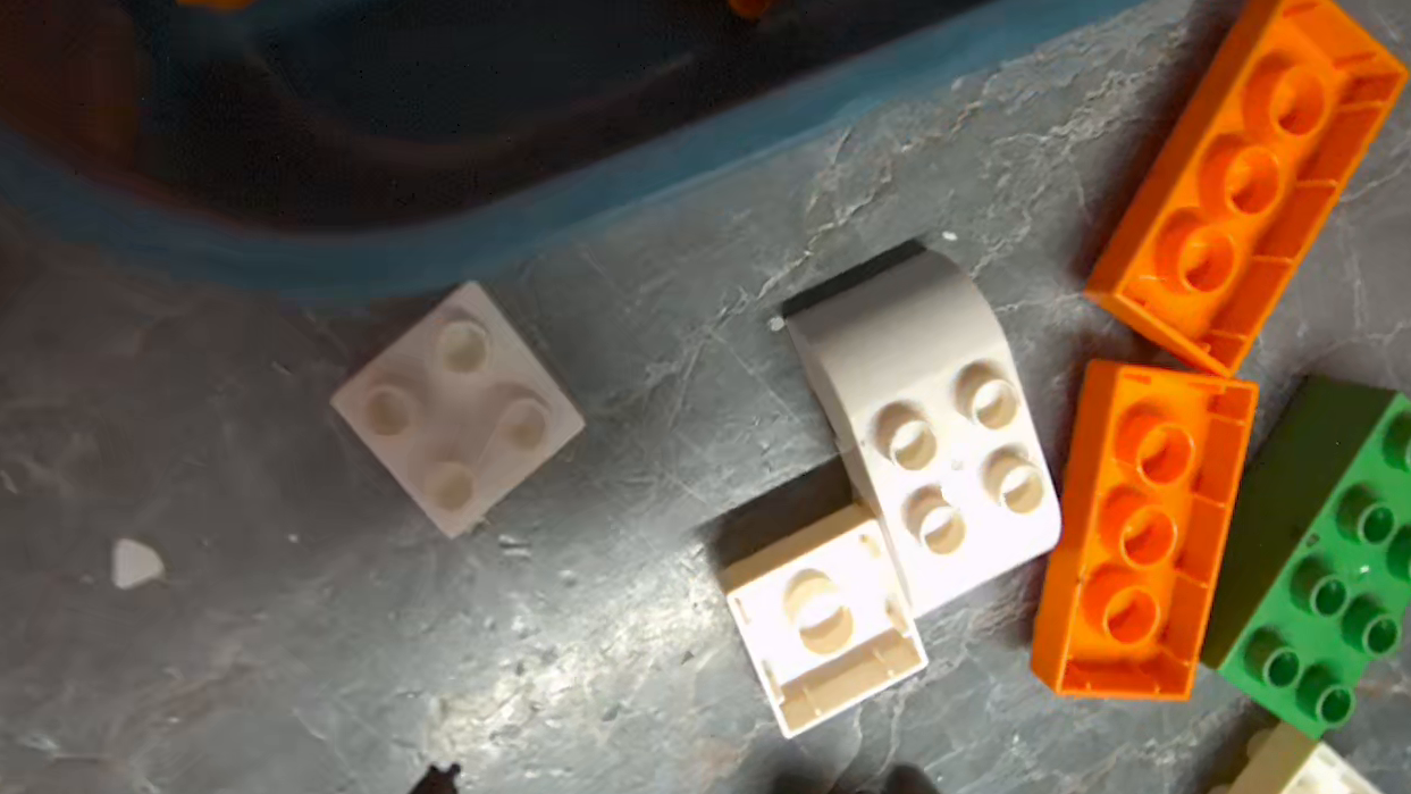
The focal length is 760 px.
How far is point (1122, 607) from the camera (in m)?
0.163
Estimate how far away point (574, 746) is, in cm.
15.7
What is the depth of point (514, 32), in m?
0.131
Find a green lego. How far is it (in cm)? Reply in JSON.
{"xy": [1363, 485], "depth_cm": 15.3}
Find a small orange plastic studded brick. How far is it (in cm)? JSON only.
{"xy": [1303, 83], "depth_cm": 14.8}
